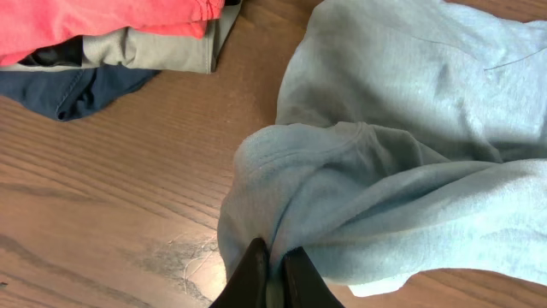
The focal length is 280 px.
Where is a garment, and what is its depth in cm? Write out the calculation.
Pixel: (132, 48)
Endpoints: (82, 68), (226, 37)
Apparent size = sqrt((226 - 82)**2 + (68 - 37)**2) = 147 px
Physical size ~ 11.3 cm
Distance = focal length * physical size / apparent size = 280 * 11.3 / 147 = 21.5 cm
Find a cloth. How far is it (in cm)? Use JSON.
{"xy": [69, 94], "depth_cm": 21.7}
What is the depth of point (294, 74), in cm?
22.1
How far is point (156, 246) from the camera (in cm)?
23.5
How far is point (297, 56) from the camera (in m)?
0.222
